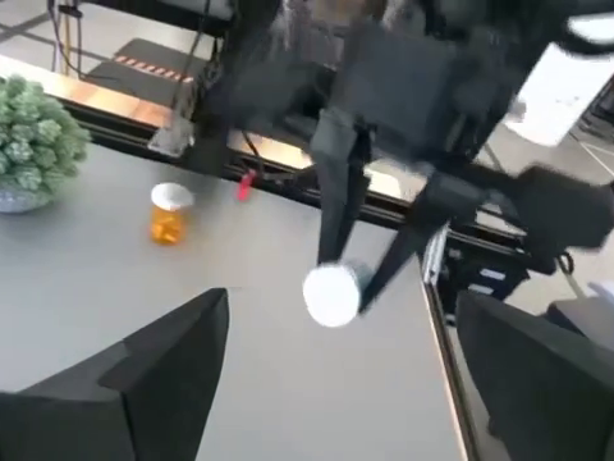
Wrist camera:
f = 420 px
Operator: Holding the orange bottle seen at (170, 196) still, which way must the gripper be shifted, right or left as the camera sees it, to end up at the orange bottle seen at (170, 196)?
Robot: left
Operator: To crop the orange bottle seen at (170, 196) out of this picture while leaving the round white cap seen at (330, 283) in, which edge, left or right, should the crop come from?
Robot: left
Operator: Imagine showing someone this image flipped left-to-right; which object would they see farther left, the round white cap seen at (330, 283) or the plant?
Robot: the round white cap
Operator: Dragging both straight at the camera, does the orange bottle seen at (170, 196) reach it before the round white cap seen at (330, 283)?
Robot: no
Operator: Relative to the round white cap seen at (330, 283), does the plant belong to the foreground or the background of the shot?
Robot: the background
